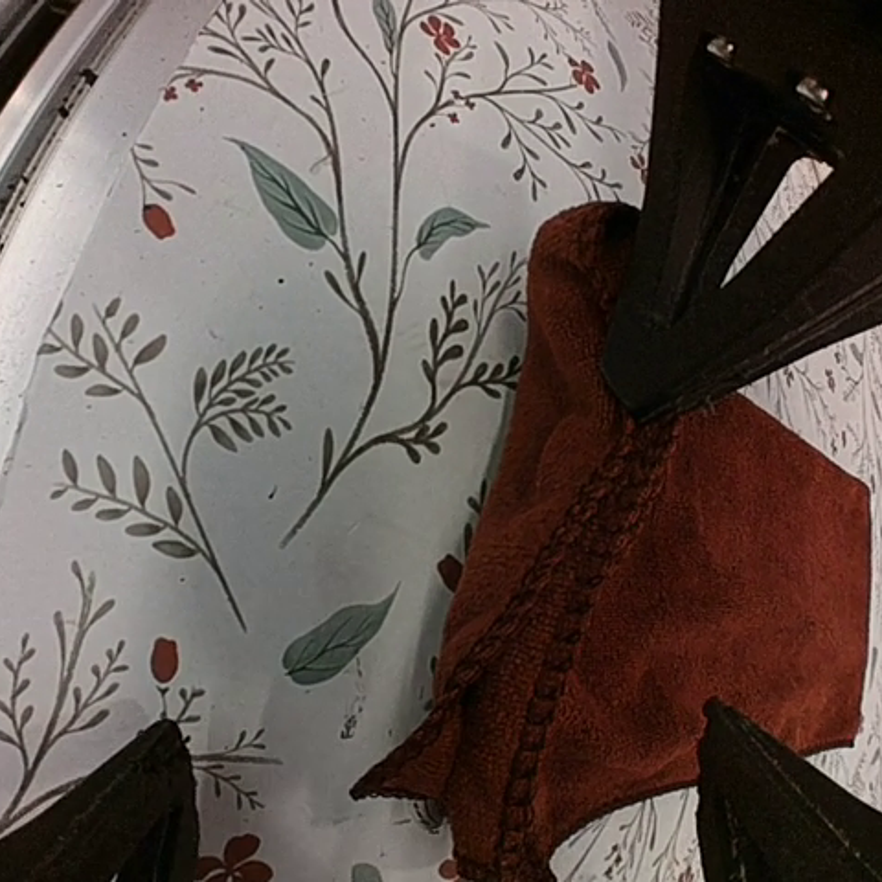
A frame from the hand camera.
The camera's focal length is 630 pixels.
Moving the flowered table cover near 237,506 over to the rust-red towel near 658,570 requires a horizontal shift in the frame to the right.
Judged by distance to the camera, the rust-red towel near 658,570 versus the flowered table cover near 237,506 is farther.
